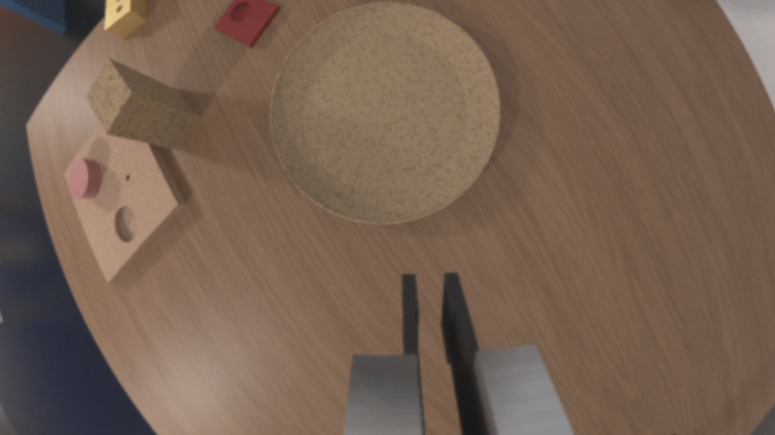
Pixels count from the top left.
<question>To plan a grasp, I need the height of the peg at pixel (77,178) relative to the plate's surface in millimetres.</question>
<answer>Around 26mm.</answer>
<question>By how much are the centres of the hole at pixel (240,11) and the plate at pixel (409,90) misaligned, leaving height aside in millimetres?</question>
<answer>Around 214mm.</answer>
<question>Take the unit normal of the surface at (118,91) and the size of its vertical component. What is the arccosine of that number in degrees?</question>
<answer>Around 0 deg.</answer>
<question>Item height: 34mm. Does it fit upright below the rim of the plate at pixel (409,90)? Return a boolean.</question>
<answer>False</answer>
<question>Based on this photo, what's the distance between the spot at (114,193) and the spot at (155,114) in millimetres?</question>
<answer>Around 155mm.</answer>
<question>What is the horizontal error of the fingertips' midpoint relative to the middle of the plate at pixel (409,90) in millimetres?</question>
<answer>Around 128mm.</answer>
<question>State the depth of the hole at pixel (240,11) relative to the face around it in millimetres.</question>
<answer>Around 7mm.</answer>
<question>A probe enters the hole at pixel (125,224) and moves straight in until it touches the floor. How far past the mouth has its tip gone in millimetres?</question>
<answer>Around 12mm.</answer>
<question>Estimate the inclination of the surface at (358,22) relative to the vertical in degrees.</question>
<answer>Around 64 deg.</answer>
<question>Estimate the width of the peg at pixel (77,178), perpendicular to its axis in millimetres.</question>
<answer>Around 53mm.</answer>
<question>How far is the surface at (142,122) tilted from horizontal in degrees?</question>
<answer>Around 90 deg.</answer>
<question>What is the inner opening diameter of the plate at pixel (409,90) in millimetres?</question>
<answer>Around 221mm.</answer>
